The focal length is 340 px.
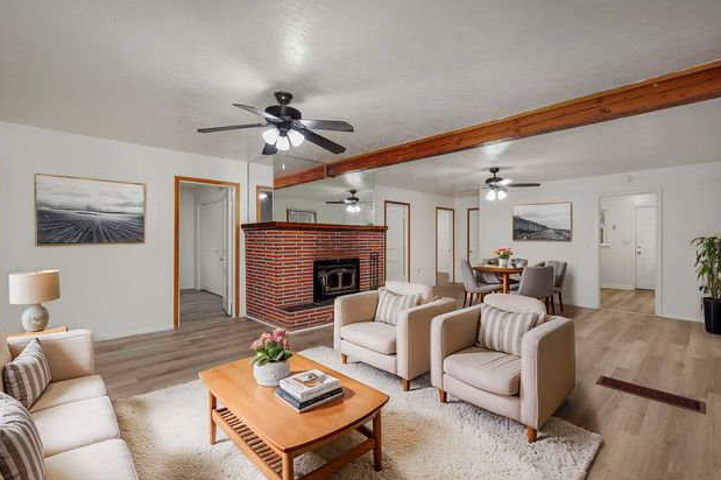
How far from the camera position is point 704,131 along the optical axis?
136 inches

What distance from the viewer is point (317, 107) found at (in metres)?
3.05

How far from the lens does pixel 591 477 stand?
5.92 ft

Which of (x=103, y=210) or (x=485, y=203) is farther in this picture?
(x=485, y=203)

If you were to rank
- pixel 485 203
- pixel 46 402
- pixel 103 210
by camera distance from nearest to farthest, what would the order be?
pixel 46 402 < pixel 103 210 < pixel 485 203

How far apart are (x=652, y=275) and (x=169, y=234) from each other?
9.54m

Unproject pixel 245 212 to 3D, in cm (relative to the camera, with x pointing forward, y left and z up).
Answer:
(533, 180, 43)

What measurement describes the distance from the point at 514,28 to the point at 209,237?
7.11 metres

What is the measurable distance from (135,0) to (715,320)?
6601 mm

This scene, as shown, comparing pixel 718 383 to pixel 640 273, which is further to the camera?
pixel 640 273

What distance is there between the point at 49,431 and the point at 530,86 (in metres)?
3.58

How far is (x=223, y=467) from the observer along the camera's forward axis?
6.25 feet

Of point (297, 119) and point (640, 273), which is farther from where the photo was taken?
point (640, 273)

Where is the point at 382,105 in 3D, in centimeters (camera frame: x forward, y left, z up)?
(300, -20, 119)

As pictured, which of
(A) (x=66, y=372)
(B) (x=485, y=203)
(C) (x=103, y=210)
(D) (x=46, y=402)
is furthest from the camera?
(B) (x=485, y=203)

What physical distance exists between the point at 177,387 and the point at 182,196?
19.6ft

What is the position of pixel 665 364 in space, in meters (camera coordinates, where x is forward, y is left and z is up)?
(3.32, -3.03, -1.23)

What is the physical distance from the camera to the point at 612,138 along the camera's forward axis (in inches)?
146

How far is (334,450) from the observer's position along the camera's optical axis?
2.03 metres

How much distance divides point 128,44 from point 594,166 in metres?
5.80

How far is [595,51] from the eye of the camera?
2093 mm

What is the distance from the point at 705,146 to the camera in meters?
3.99

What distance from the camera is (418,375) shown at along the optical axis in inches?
115
